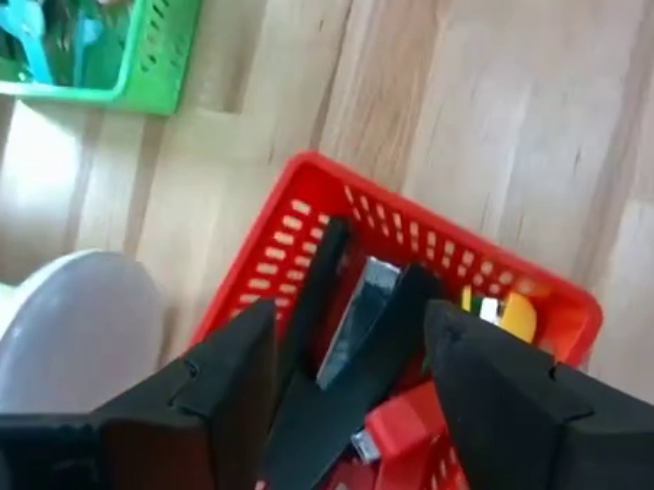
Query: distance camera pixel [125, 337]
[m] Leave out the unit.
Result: 0.224
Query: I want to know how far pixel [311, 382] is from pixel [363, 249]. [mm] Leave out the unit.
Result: 65
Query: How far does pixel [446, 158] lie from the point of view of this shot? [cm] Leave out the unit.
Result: 21.8
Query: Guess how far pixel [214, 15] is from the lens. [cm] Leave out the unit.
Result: 26.2
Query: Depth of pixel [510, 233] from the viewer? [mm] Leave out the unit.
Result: 205
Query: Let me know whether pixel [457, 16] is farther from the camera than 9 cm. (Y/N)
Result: Y
